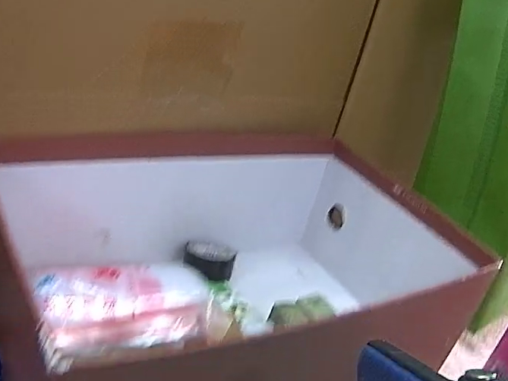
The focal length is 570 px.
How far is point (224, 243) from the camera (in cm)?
44.7
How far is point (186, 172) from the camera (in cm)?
39.6
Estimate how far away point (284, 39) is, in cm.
38.5
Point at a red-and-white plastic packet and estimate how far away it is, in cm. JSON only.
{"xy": [109, 300], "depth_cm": 30.2}
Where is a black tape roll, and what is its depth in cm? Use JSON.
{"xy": [209, 259], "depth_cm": 40.5}
